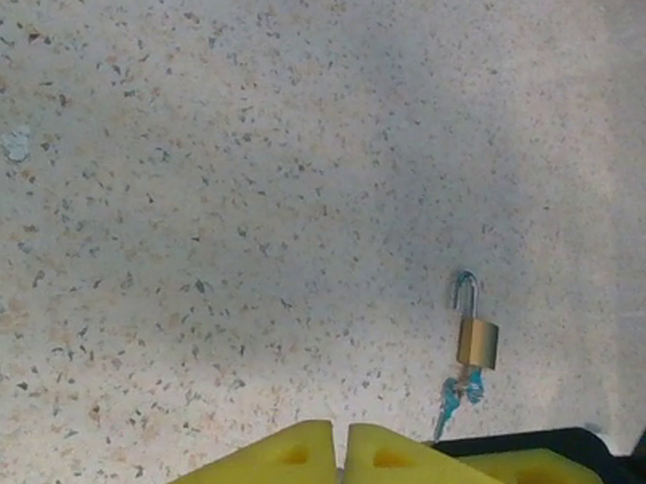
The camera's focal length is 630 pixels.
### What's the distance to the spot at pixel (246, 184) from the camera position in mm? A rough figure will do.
231

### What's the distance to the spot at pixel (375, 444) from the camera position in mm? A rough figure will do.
83

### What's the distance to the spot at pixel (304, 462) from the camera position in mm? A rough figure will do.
80

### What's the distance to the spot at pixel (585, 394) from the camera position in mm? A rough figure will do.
451

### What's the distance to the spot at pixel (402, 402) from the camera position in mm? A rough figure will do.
293

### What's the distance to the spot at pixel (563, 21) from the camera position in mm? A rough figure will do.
454

